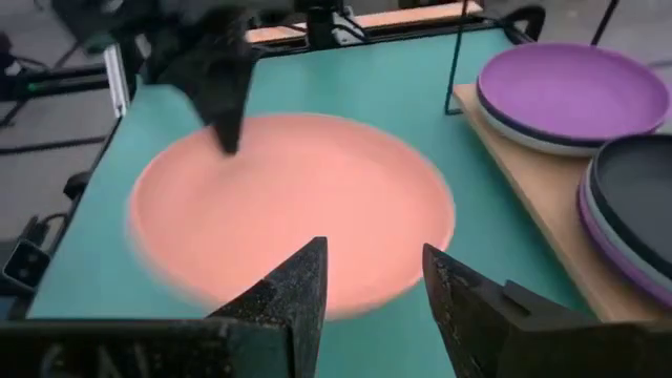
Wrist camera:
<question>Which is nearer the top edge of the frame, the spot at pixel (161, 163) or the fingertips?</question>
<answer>the spot at pixel (161, 163)</answer>
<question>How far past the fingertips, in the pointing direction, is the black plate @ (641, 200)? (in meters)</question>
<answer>0.16</answer>
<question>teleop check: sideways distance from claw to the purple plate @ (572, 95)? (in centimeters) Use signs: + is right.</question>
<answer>+26</answer>
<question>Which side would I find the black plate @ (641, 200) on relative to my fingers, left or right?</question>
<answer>right</answer>
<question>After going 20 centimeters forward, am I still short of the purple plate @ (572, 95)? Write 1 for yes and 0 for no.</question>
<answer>1</answer>
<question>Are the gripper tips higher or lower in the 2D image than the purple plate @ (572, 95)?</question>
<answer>lower</answer>
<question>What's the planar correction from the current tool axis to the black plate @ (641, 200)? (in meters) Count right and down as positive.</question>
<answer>+0.24, +0.05</answer>
